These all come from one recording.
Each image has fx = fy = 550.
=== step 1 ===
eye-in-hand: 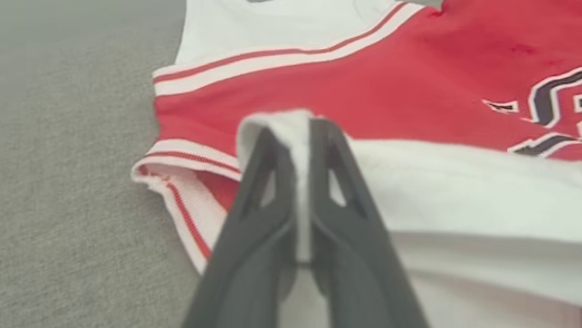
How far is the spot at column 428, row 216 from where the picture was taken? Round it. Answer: around 11 cm
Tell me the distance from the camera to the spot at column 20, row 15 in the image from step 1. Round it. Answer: around 56 cm
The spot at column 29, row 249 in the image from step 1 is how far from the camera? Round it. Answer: around 22 cm
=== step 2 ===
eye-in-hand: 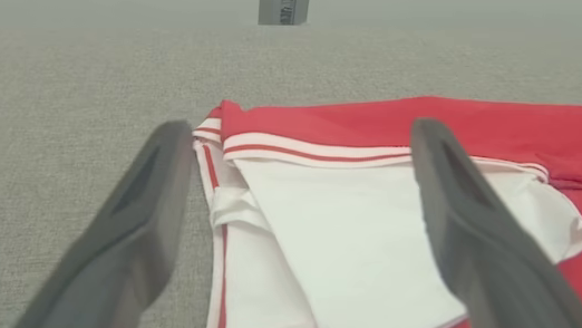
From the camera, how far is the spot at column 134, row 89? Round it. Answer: around 36 cm
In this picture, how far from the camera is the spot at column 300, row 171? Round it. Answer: around 27 cm
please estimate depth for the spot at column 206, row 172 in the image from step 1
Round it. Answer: around 22 cm
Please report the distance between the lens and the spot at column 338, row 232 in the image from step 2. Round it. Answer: around 24 cm
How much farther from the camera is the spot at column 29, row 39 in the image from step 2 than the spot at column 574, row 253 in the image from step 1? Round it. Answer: 29 cm
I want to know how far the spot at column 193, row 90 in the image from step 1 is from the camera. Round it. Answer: around 26 cm
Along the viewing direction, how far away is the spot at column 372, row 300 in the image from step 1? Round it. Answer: around 7 cm
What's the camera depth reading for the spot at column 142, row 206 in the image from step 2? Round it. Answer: around 8 cm
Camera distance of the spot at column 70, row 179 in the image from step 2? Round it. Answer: around 29 cm
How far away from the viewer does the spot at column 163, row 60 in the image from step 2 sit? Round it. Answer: around 39 cm
